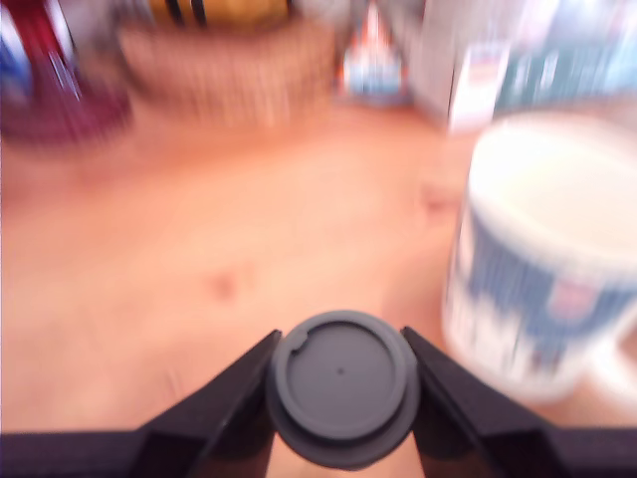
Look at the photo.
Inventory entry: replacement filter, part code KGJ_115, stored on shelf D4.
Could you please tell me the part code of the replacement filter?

KGJ_115

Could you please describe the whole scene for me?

A dark gripper holds a round grey object above a wooden surface. A white mug with a blue pattern stands to the right, and a basket and several other items are blurred in the background.

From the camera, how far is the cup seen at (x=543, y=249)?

146 millimeters.

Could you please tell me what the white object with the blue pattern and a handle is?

It is a mug.

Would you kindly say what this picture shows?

It shows a close view of a gripper's dark fingers around a round grey item, with a wooden tabletop and household objects out of focus behind it.

